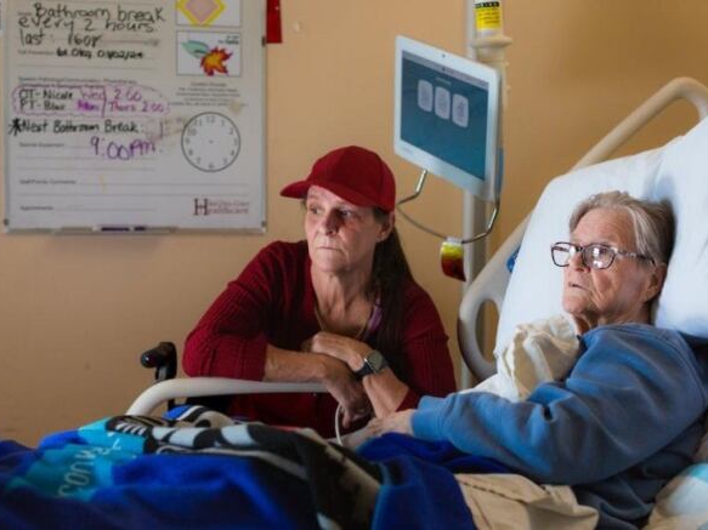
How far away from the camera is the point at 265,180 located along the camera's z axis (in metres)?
2.47

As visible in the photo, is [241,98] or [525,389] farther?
[241,98]

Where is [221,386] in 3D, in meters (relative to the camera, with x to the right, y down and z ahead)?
(-0.25, 0.23, 1.93)

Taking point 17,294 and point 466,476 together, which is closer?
point 466,476

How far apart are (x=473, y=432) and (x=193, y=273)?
129 centimetres

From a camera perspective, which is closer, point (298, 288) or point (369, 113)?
point (298, 288)

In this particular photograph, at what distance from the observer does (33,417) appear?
243cm

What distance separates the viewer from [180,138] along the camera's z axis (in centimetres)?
243

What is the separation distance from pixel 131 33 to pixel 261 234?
1.84 feet

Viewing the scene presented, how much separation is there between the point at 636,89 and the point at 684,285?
1.29 m

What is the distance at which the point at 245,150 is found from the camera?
2.46 meters

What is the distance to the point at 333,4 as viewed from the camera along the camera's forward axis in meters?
2.47

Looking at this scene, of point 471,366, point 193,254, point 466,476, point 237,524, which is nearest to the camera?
point 237,524

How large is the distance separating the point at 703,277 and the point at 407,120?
98cm

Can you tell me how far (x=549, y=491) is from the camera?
1224 mm

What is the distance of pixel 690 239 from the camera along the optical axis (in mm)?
1457

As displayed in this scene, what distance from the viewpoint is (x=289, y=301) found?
210cm

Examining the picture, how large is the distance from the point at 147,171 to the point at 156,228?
5.3 inches

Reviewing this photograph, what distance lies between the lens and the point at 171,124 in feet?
7.94

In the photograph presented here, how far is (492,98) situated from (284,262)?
1.79 feet

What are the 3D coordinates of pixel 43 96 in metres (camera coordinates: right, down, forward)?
(-0.72, -0.39, 2.37)

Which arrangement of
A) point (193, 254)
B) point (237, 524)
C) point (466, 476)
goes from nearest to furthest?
point (237, 524) → point (466, 476) → point (193, 254)

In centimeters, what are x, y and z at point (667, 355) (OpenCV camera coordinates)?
(42, 12, 136)
